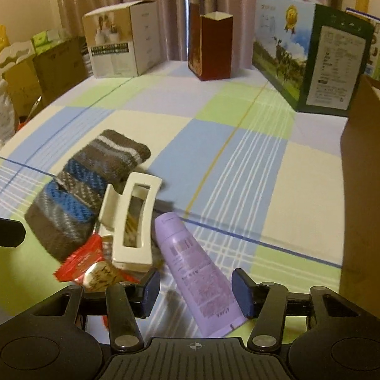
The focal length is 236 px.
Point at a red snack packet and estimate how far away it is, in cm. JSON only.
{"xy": [83, 264], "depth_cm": 16.4}
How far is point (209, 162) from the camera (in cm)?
27.5
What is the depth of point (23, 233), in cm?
13.3
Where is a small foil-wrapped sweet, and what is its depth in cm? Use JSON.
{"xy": [100, 276], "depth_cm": 16.1}
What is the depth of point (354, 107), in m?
0.24
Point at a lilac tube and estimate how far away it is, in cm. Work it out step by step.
Position in the image: (196, 266)
Edge pixels: (175, 284), (215, 264)
Size in the image = sqrt((215 - 175)^2 + (284 - 264)^2) = 45 px
Real size: about 3.5 cm
Depth = focal length * real size / size in the image = 236 * 3.5 / 45 = 18.4 cm
